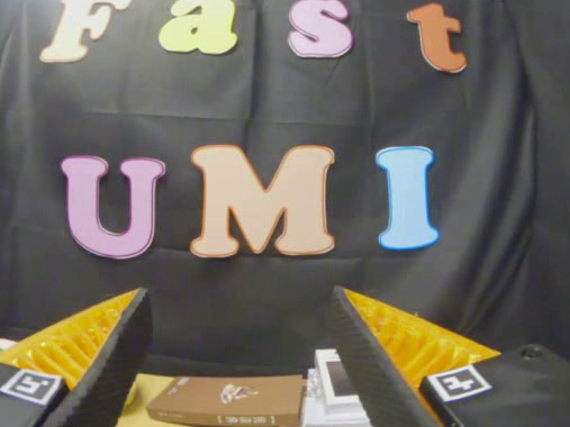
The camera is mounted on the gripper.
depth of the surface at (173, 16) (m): 0.98
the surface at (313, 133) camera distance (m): 0.96
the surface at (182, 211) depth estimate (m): 0.93
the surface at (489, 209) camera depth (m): 0.93
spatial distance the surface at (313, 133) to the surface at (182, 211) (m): 0.42
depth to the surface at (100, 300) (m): 0.91
